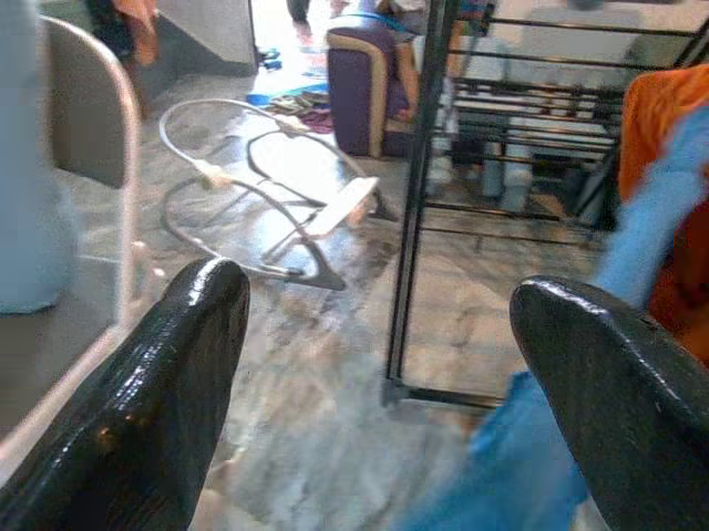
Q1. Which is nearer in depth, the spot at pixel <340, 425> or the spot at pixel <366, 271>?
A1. The spot at pixel <340, 425> is nearer the lens.

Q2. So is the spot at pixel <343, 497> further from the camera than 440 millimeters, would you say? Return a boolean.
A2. true

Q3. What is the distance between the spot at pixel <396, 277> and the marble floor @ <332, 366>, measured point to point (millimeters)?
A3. Somewhere around 300 millimeters.

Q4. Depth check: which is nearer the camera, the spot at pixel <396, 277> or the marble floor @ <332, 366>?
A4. The spot at pixel <396, 277> is closer to the camera.

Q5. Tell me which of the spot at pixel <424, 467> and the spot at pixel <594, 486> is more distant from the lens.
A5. The spot at pixel <424, 467> sits farther back.

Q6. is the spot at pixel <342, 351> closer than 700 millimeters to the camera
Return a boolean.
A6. false

